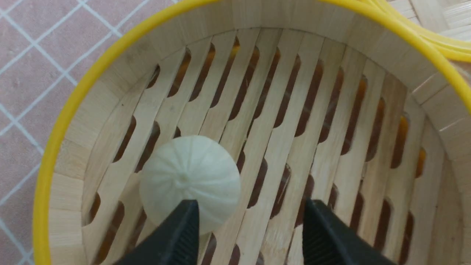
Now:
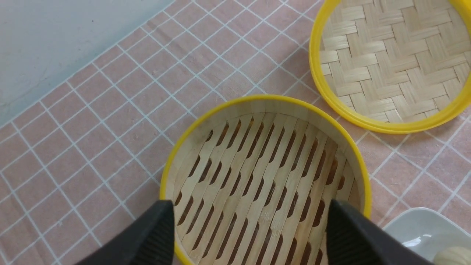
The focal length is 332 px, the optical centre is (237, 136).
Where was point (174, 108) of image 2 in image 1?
[87, 25]
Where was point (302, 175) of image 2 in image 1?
[343, 150]
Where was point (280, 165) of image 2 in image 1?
[297, 133]
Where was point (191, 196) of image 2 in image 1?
[120, 203]
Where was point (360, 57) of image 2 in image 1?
out of view
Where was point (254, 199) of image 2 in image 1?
[249, 204]
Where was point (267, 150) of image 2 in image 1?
[270, 103]
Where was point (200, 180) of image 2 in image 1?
[138, 168]
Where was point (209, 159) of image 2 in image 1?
[156, 123]
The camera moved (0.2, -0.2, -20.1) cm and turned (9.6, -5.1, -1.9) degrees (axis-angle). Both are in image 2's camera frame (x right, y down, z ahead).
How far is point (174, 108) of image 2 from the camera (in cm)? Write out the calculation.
Same point in image 1: (87, 25)
Lens distortion: small
With the camera's turn undone = (87, 25) rotated by (-9.6, 5.1, 1.9) degrees = (129, 83)
Parallax in x = 129 - 174 = -45 px
Pixels from centre = 129 - 237 = -108 px
Depth = (focal length × move right - pixels from centre × move ahead) / parallax = (332 × 0.2 - (-108) × (-20.1)) / (-45) = (66.4 - 2170.8) / (-45) = -2104.4 / (-45) = 46.8 cm
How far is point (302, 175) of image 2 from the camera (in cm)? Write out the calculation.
Same point in image 1: (343, 150)
Lens distortion: small
With the camera's turn undone = (343, 150) rotated by (-9.6, 5.1, 1.9) degrees = (378, 212)
Parallax in x = 378 - 302 = 76 px
Pixels from centre = 378 - 237 = 141 px
Depth = (focal length × move right - pixels from centre × move ahead) / parallax = (332 × 0.2 - 141 × (-20.1)) / 76 = (66.4 - (-2834.1)) / 76 = 2900.5 / 76 = 38.2 cm
